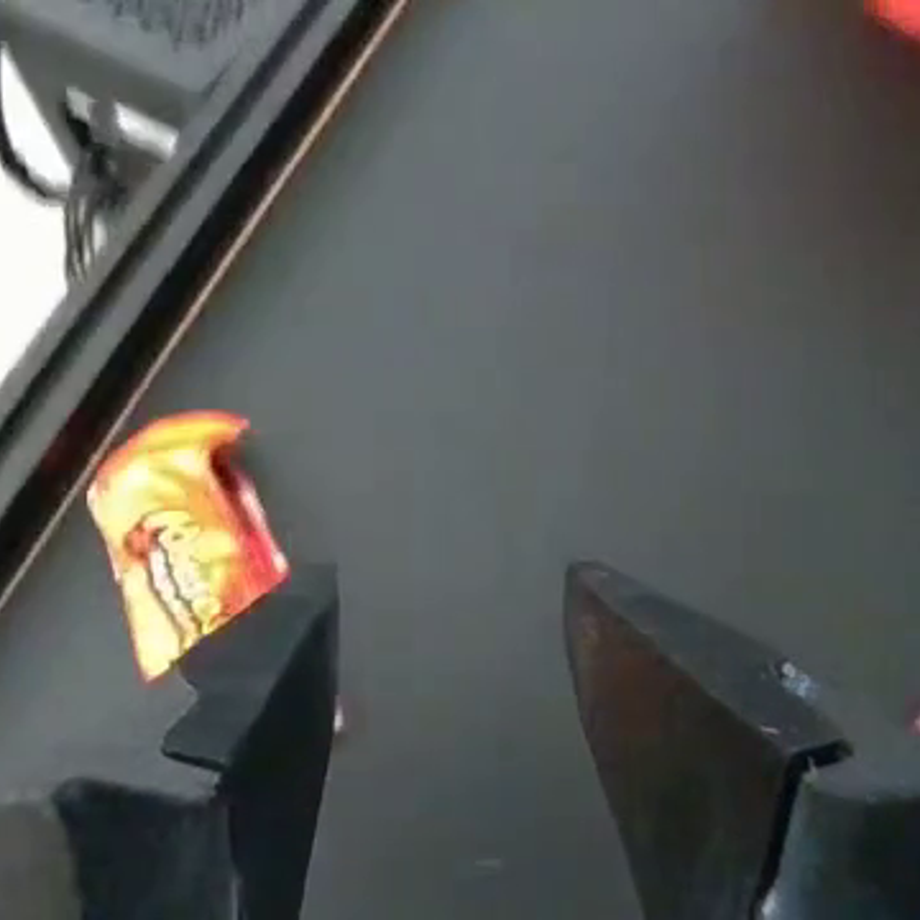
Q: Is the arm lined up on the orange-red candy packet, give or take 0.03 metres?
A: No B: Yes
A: A
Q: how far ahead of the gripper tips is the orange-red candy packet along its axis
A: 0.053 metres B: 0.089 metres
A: A
